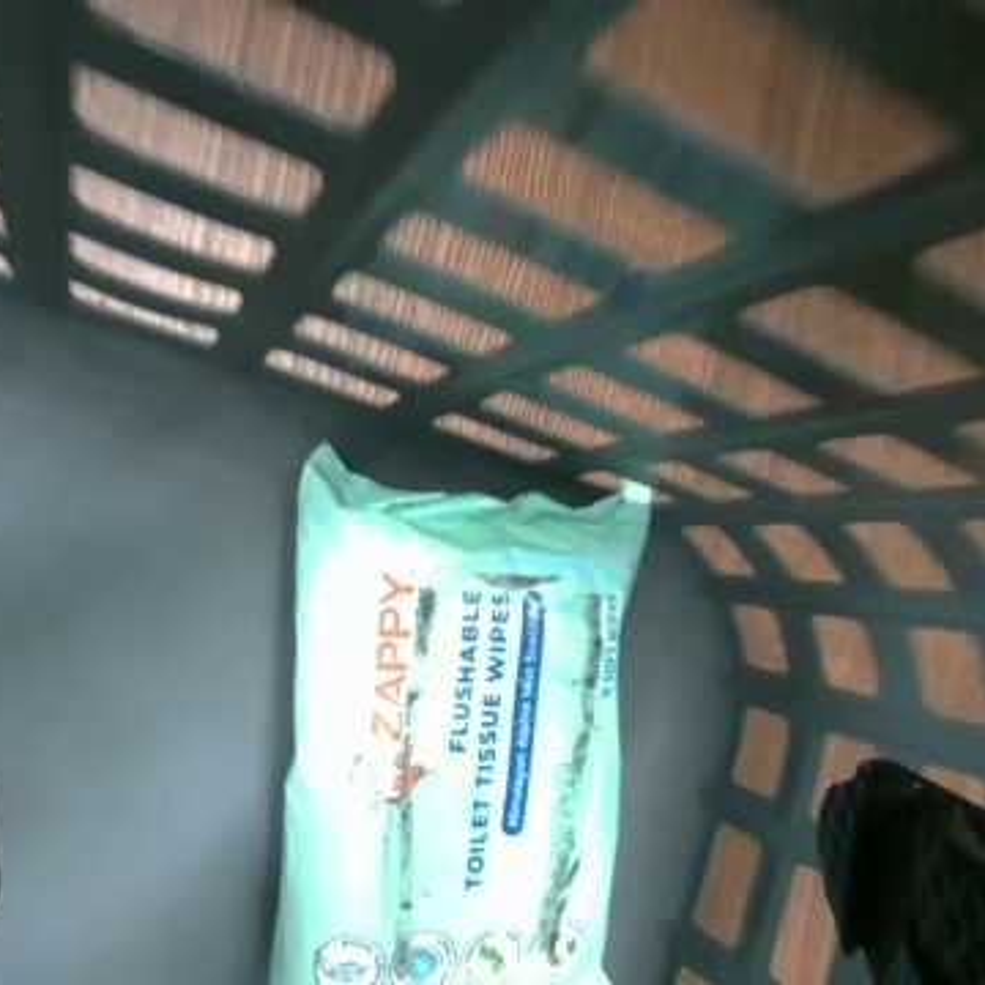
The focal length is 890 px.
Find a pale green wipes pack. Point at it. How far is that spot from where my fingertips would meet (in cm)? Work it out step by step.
Where the fingertips would meet: at (412, 809), depth ≈ 9.5 cm
Pale green wipes pack: at (452, 783), depth ≈ 17.4 cm
Forward = object depth - fingertip depth = 17.4 - 9.5 = 7.9 cm
Right of the fingertips ≈ 0.7 cm
Down from the fingertips ≈ 2.3 cm
Straight-line distance = √(forward² + right² + down²) = √(7.9² + 0.7² + 2.3²) = 8.3 cm
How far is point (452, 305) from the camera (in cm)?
11.8
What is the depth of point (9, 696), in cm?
17.5
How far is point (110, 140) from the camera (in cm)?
9.7
